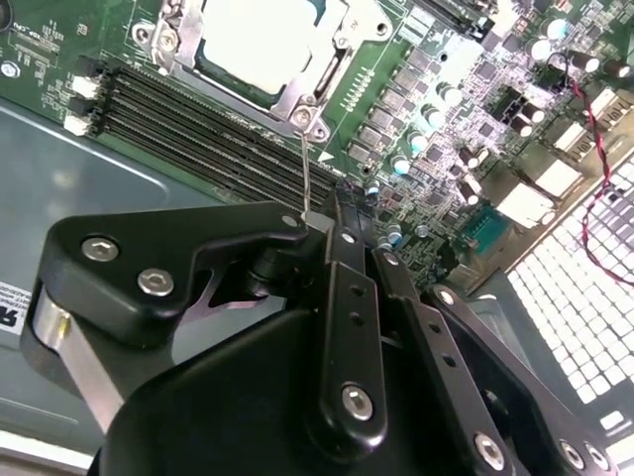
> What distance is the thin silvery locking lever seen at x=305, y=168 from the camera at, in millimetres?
207 millimetres or so.
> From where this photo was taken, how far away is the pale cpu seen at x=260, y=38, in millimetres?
The depth is 172 millimetres.
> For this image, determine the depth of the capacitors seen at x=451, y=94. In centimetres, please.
About 18.3 centimetres from the camera.
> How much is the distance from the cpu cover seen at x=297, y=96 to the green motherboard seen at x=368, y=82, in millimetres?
Around 34 millimetres.
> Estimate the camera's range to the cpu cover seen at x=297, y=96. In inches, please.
The cpu cover seen at x=297, y=96 sits about 7.4 inches away.
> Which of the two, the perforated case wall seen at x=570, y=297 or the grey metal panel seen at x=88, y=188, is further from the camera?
The grey metal panel is further.
